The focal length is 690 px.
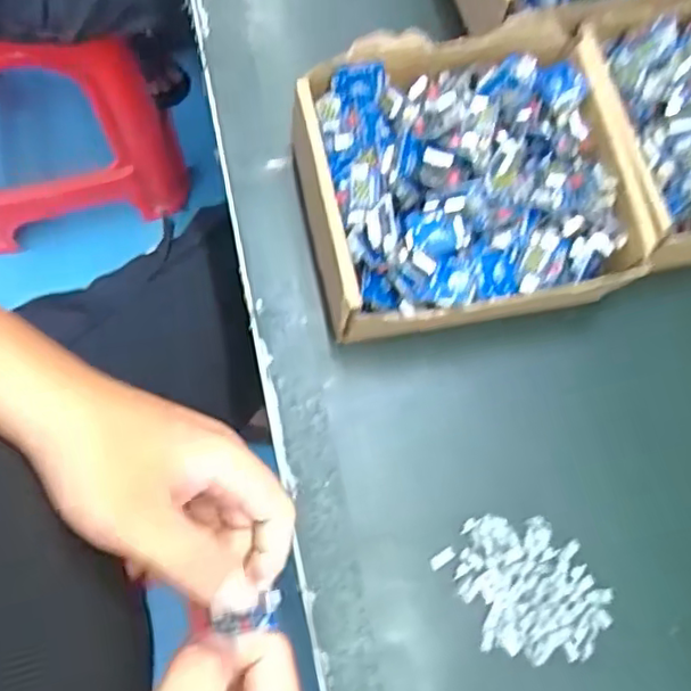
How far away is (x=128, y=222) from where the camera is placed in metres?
1.224

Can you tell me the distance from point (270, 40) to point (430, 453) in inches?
11.10

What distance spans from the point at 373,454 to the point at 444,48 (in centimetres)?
22.5

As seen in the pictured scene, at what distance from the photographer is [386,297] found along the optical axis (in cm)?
34.9

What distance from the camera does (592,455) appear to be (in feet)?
1.293

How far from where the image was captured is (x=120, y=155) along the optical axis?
1.122m

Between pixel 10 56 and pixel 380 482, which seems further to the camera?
pixel 10 56

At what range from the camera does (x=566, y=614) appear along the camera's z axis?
350mm

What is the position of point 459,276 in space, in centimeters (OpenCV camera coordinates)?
(5.7, -3.5, 35.0)

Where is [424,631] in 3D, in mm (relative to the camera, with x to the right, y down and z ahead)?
(39, 142, 348)

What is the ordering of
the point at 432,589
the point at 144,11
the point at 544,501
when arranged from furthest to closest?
the point at 144,11, the point at 544,501, the point at 432,589

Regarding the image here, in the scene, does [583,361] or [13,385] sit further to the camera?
[583,361]

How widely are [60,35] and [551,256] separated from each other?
2.196 ft

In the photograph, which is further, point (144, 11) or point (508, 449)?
point (144, 11)

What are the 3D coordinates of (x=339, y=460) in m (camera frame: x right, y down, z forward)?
(-0.003, 0.062, 0.371)

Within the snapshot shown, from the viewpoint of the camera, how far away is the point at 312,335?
1.245 feet

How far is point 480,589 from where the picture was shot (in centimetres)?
35.2

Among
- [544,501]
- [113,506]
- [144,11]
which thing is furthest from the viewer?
[144,11]

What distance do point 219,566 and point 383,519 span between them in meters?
0.105

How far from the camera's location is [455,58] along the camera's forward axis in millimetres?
383

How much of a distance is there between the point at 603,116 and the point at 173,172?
0.997m

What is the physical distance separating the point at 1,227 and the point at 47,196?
10.3 cm

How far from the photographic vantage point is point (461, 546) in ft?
1.169
